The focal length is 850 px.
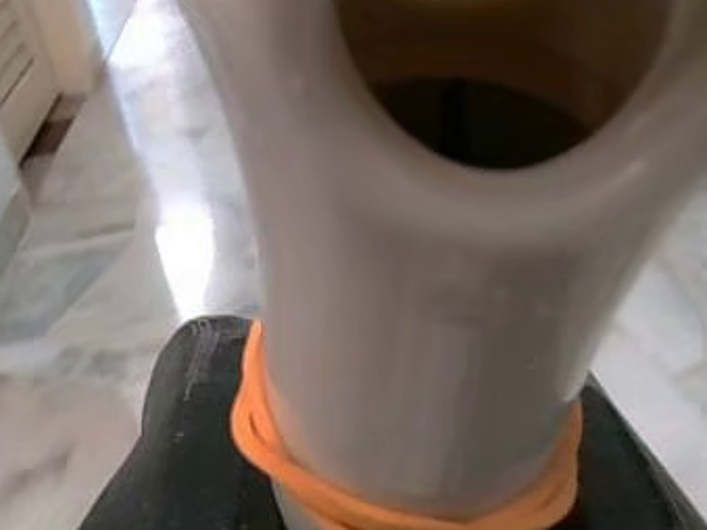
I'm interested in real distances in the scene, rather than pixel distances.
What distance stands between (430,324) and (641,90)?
22 mm

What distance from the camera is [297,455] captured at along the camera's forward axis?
6.1cm

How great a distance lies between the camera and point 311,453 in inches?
2.35

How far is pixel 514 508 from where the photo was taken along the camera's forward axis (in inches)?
2.48

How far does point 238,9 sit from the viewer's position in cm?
5.5

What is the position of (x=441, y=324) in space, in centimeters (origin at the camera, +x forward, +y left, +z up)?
(6.3, -0.6, -0.4)

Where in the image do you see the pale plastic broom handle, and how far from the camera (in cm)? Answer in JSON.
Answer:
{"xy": [416, 324], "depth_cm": 6.3}

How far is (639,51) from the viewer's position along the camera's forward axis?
0.063 m

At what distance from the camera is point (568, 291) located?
6.2 centimetres

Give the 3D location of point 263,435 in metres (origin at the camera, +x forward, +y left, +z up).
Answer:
(0.063, 0.007, -0.013)

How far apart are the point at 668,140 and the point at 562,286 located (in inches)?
0.47

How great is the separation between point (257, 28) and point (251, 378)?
0.087 feet

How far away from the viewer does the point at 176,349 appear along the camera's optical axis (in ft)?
0.344

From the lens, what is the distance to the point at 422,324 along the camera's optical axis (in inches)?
2.48
